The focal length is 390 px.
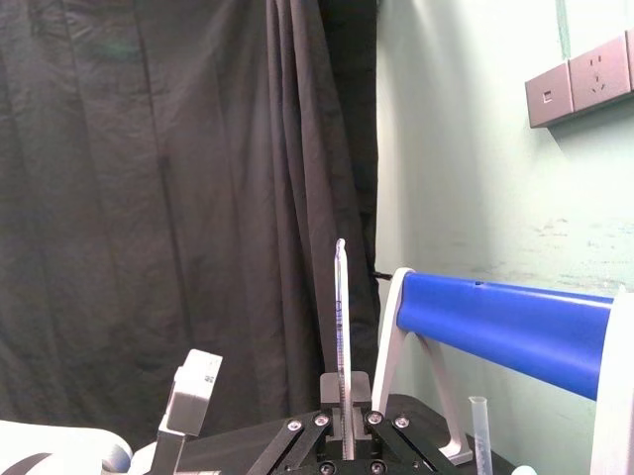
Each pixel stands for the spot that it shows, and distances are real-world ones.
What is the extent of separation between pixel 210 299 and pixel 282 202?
0.37 m

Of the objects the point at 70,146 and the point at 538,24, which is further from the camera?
the point at 70,146

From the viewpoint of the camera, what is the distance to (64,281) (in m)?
1.08

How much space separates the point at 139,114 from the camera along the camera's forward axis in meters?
1.10

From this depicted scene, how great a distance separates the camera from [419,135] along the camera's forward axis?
1098 mm

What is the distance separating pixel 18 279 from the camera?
1.07 meters

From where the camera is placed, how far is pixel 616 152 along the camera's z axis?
0.60 meters

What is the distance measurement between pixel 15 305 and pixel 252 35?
1.02 metres

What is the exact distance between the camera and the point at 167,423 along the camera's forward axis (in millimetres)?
252

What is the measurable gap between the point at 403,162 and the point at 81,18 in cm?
100.7

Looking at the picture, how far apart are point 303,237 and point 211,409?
1.942ft

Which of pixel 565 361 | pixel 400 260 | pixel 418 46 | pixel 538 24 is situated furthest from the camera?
pixel 400 260

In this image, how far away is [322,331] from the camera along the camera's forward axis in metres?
0.89

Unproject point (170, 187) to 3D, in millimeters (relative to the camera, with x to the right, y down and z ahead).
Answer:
(-429, -161, 1112)

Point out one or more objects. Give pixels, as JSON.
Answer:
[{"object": "rod", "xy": [341, 327]}]

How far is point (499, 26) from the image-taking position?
0.79 m

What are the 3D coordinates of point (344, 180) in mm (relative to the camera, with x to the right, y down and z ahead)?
(54, -147, 906)

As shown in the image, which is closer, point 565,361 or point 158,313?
point 565,361
